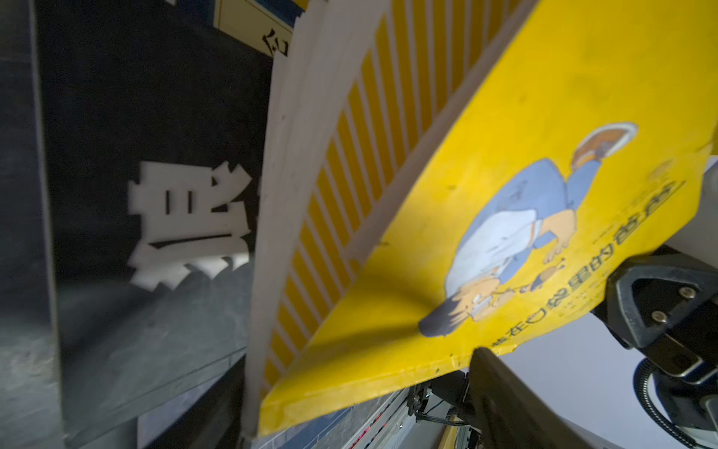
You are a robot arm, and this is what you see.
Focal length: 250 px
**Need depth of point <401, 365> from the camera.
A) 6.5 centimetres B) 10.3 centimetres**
B

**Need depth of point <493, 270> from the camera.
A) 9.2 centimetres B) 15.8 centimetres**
A

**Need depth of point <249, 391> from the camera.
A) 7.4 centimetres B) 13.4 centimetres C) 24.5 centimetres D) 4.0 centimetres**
A

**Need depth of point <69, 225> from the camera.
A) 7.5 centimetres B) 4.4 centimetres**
A

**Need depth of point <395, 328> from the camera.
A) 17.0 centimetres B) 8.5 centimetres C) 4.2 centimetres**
B

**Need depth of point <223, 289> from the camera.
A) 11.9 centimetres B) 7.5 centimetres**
A

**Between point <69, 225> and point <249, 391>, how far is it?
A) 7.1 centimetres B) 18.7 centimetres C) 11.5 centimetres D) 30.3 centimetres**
A

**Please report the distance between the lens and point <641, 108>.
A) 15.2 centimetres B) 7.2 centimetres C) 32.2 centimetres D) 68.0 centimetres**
B

